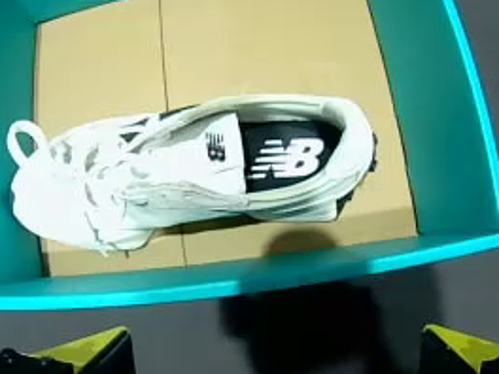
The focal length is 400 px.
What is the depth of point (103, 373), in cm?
8.6
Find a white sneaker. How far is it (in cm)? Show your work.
Location: (193, 161)
Opposite edges: (187, 109), (200, 221)
Size in pixels = sqrt((200 - 187)**2 + (221 - 109)**2) = 113 px
Real size ~ 7.4 cm
Distance from the camera = focal length * real size / size in pixels = 400 * 7.4 / 113 = 26.2 cm
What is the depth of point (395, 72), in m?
0.345
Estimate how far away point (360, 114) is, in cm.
22.8
